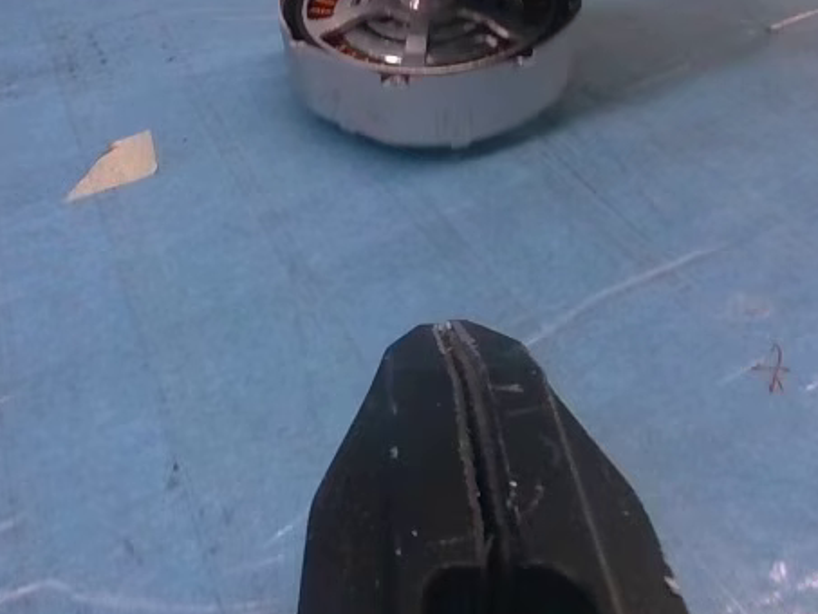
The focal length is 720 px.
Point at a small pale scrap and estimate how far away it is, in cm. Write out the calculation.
Location: (114, 167)
Opposite edges: (80, 179), (156, 149)
Size in pixels = √((156 − 80)² + (179 − 149)²) = 82 px
Actual size ≈ 2.5 cm
Distance = focal length × actual size ÷ size in pixels = 720 × 2.5 ÷ 82 = 22.0 cm
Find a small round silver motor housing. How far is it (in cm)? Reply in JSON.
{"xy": [418, 100], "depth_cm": 19.7}
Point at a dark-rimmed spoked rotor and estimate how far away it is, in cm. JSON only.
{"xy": [407, 8], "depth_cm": 19.6}
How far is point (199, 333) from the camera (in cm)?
17.1
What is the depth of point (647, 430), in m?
0.140
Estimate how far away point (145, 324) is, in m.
0.175
